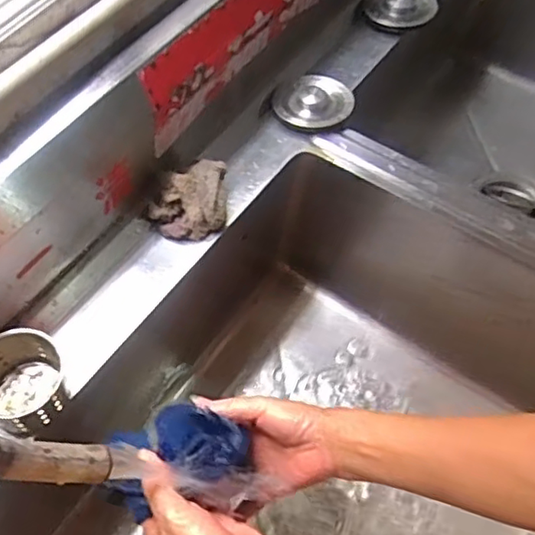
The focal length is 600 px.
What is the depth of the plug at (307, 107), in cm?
65.4
